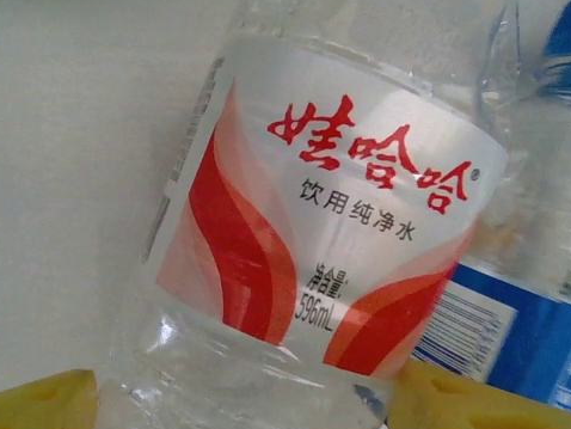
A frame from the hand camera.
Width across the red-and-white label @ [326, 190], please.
Close to 2.1 inches.
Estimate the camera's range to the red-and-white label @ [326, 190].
Maybe 3.1 inches.
